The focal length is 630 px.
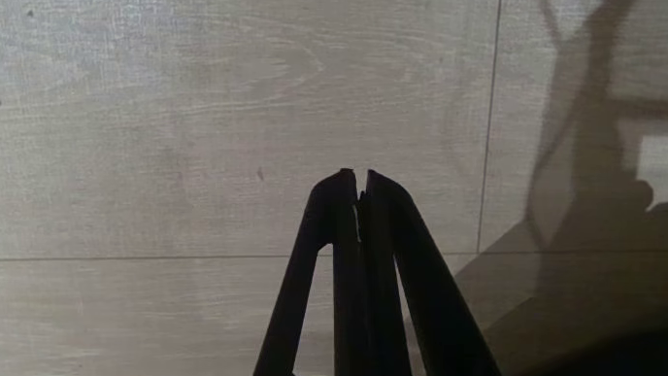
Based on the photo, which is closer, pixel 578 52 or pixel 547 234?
pixel 578 52

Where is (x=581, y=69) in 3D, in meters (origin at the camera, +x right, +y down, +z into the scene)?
(0.164, -0.078, 0.431)

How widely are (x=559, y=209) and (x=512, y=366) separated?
13.9 cm

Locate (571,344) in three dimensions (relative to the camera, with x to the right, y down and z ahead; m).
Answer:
(0.189, 0.125, 0.507)

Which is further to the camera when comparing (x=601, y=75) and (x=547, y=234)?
(x=547, y=234)

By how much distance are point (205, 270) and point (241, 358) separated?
84 millimetres

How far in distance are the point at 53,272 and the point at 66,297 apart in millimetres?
23

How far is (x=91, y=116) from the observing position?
0.431 meters

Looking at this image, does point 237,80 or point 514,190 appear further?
point 514,190

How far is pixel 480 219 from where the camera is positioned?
0.467 meters

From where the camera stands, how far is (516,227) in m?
0.470

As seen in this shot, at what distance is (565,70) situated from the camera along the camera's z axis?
0.431m

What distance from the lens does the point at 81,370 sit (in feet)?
1.654

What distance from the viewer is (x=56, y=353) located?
498mm

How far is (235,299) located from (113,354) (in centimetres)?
11.4

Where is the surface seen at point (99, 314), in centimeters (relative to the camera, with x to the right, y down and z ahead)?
(-18.5, 9.9, 48.5)

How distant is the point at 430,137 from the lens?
1.459 feet

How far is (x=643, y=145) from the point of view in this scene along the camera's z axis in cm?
45.1

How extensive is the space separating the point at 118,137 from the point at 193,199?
0.068 m

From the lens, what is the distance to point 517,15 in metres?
0.418

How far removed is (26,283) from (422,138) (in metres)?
0.319
